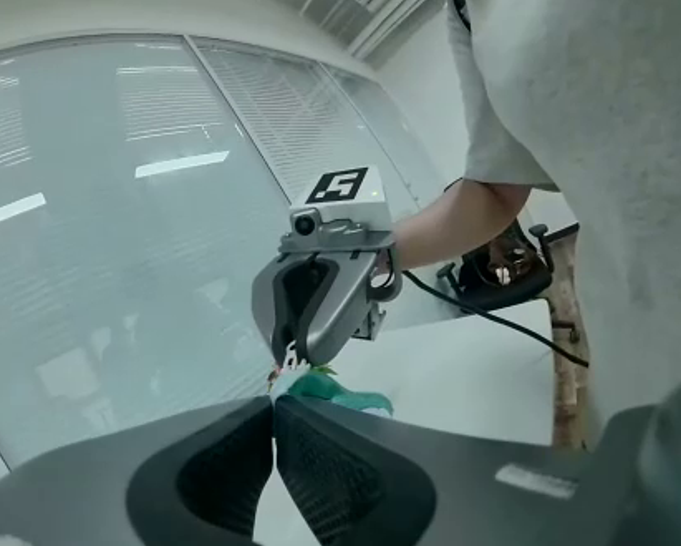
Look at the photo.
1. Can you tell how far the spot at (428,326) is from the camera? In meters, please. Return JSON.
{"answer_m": 0.603}
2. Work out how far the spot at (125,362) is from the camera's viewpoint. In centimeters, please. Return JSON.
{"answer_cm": 40.7}
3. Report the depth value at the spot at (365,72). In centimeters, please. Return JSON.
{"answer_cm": 224.5}
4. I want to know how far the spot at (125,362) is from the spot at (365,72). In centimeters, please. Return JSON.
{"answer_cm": 304.7}
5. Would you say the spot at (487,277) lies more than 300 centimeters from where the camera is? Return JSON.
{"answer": false}
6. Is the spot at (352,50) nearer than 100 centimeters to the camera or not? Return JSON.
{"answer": false}
